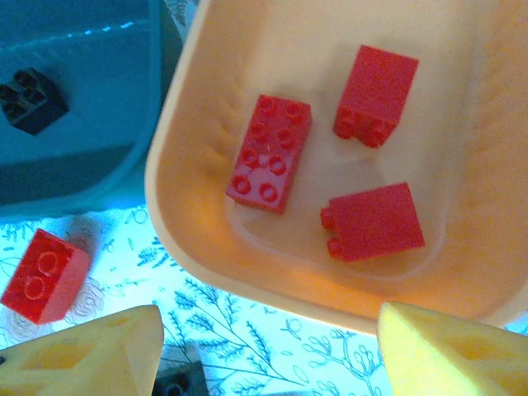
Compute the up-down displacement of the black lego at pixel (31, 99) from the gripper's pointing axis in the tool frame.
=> Up 4.1 cm.
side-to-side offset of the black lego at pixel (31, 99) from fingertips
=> Left 15.7 cm.
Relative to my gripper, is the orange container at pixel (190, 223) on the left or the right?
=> Left.
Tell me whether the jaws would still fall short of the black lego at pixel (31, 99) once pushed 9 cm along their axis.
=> Yes.
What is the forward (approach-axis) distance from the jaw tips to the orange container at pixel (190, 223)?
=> Approx. 6.5 cm.
